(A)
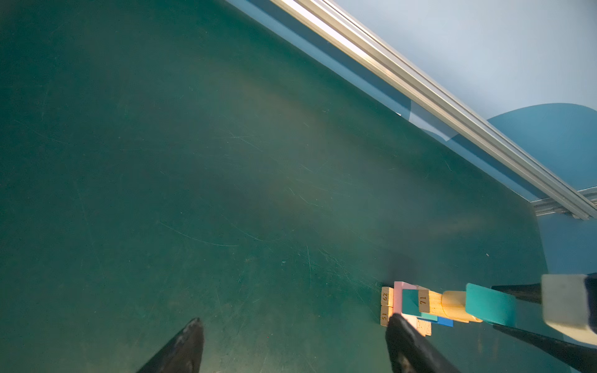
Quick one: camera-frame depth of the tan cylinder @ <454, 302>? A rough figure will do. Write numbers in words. Ten inches
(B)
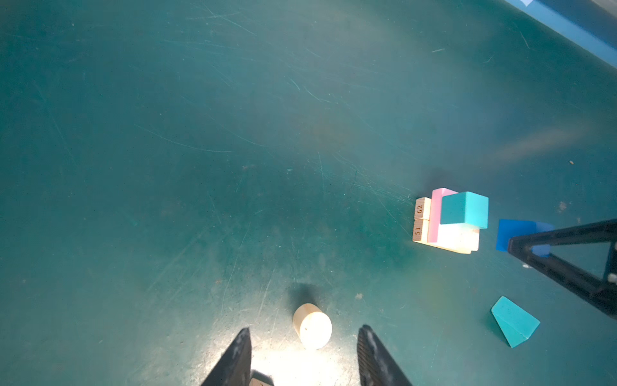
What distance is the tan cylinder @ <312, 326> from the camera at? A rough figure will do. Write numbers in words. Eight inches
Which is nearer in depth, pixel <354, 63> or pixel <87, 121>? Pixel <87, 121>
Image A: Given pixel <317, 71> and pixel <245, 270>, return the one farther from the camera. Pixel <317, 71>
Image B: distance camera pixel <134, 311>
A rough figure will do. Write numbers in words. Seven inches
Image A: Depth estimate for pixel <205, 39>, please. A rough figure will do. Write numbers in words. Twelve inches
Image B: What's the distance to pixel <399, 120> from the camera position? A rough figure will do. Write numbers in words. Eleven inches
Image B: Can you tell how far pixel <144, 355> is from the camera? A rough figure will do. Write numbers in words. Seven inches
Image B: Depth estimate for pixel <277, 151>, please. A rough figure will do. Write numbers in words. Nine inches
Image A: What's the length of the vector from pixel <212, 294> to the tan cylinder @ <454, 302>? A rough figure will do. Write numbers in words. Eleven inches
